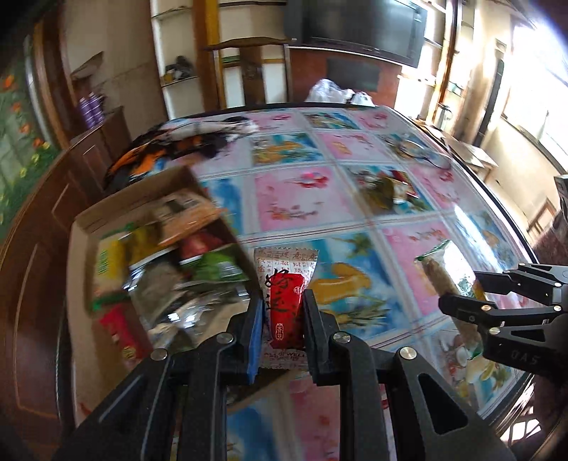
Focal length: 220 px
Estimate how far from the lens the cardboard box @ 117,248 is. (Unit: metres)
approximately 0.20 m
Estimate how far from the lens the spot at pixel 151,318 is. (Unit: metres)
approximately 0.15 m
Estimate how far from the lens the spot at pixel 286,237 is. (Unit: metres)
approximately 0.25 m
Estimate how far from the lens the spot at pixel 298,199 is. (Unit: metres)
approximately 0.30 m
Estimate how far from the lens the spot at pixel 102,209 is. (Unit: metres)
approximately 0.24 m
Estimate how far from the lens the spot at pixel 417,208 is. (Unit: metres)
approximately 0.29 m
